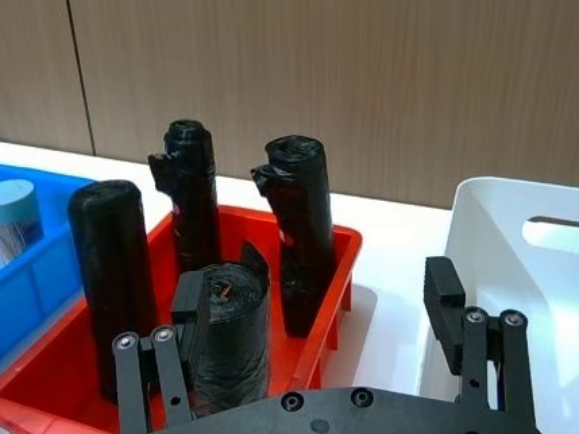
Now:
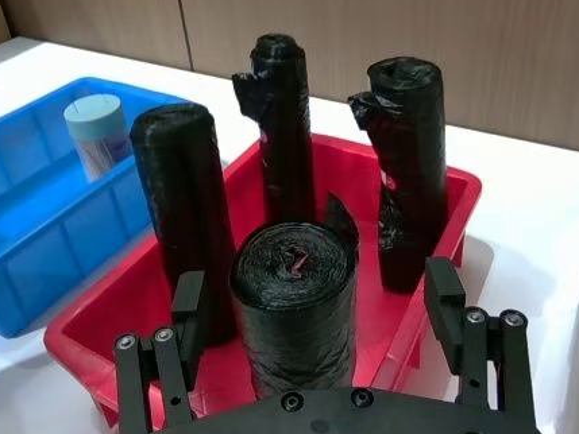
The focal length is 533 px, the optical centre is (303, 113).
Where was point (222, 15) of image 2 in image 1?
[125, 102]
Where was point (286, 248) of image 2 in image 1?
[215, 282]
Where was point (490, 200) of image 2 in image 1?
[372, 253]
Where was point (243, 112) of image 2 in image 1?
[158, 188]
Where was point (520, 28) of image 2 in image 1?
[386, 109]
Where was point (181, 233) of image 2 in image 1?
[111, 294]
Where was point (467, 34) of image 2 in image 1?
[344, 114]
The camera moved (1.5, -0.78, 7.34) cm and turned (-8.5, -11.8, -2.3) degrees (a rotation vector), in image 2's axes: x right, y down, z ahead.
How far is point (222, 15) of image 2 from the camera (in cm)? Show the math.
In image 1: (125, 102)
Lens distortion: small
Without the rotation = (125, 102) rotated by (8.5, 11.8, 2.3) degrees = (241, 19)
Disparity in x = 241 − 222 = 19 px
Pixels from centre = 241 − 303 = -62 px
Depth = (focal length × move right − pixels from centre × move ahead) / disparity = (533 × 1.5 − (-62) × 7.34) / 19 = (799.5 − (-455.08)) / 19 = 1254.58 / 19 = 66.0 cm
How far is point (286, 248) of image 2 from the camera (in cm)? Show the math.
In image 1: (215, 282)
Lens distortion: small
Without the rotation = (215, 282) rotated by (8.5, 11.8, 2.3) degrees = (322, 195)
Disparity in y = 195 − 248 = -53 px
Pixels from centre = 195 − 113 = 82 px
Depth = (focal length × move down − pixels from centre × move ahead) / disparity = (533 × (-0.78) − 82 × 7.34) / (-53) = (-415.74 − 601.88) / (-53) = -1017.62 / (-53) = 19.2 cm
